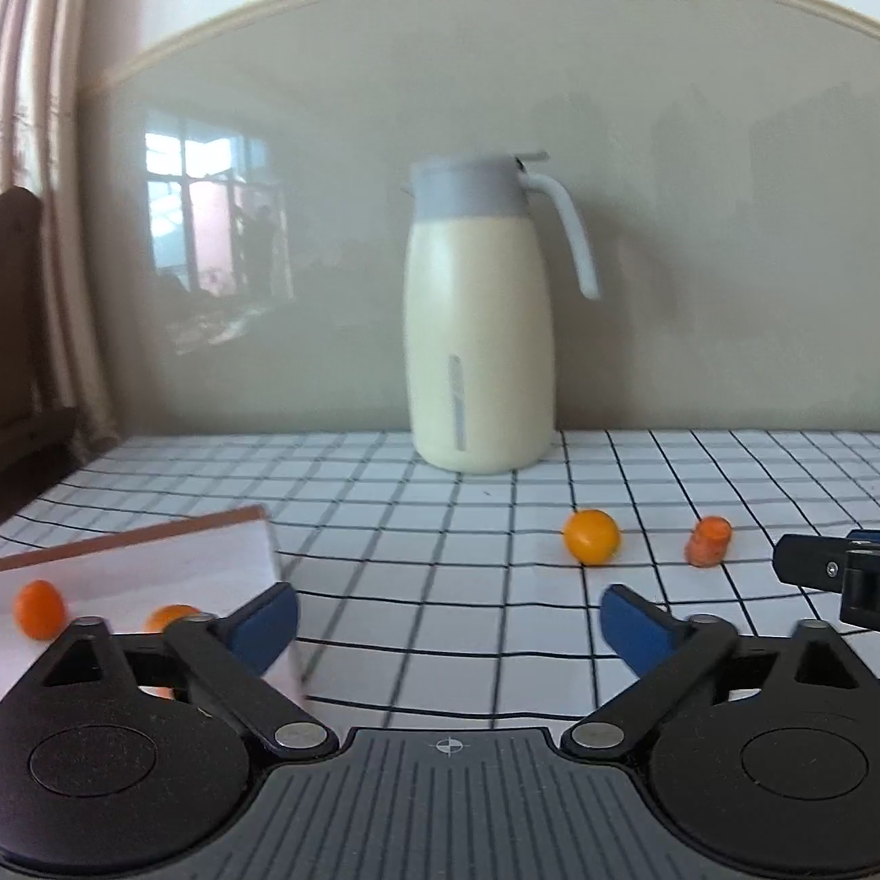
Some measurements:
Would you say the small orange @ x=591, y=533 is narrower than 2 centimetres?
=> No.
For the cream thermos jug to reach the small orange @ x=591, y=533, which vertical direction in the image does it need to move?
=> Down.
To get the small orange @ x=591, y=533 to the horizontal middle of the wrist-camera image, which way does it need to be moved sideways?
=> Left.
